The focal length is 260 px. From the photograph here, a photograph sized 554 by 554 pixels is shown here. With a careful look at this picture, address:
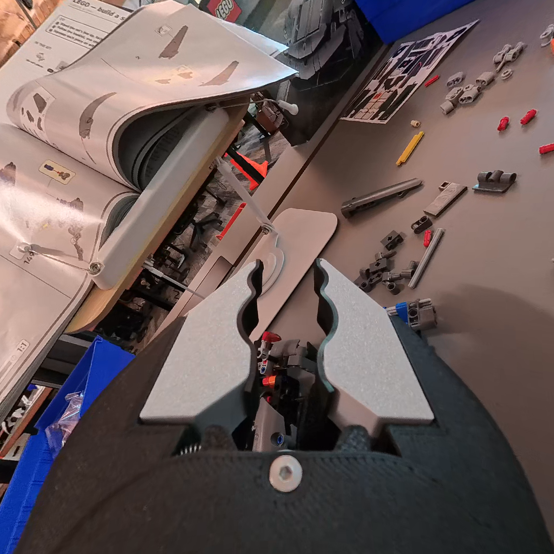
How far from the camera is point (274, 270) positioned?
0.36 m

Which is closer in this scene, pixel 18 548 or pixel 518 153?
pixel 18 548

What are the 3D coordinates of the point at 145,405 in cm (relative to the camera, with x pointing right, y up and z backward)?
(-3.2, -3.2, -6.5)

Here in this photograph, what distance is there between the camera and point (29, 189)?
266 millimetres

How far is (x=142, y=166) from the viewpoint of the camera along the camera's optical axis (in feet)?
0.82

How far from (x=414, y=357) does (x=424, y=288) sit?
143 mm

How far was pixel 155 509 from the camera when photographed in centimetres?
4.4

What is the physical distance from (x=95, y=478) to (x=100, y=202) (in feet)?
0.82

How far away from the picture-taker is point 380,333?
84 mm

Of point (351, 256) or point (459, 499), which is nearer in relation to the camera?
point (459, 499)

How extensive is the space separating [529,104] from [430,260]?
155mm

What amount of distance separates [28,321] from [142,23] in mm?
367

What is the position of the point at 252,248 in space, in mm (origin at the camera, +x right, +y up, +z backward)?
(-41, 51, -481)

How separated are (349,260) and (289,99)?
400 millimetres

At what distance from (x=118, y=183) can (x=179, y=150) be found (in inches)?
2.52

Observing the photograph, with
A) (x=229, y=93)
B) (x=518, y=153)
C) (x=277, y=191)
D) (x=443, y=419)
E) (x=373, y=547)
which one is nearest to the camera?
(x=373, y=547)

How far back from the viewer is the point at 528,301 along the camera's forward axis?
0.15 meters

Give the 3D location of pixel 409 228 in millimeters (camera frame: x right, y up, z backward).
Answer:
(122, 44, -239)

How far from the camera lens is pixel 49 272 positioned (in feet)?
0.85

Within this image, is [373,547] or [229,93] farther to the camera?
[229,93]

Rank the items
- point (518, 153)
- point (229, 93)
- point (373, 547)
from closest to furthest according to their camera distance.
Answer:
point (373, 547) → point (518, 153) → point (229, 93)

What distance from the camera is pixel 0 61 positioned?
402.1 centimetres

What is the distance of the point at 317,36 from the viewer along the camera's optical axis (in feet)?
1.61
